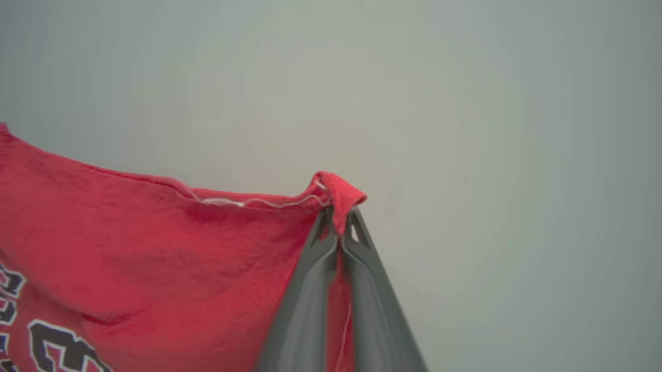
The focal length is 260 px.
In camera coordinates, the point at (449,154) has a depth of 0.253 m.
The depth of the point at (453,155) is 0.252 m.
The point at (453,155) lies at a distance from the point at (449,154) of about 0.004 m.
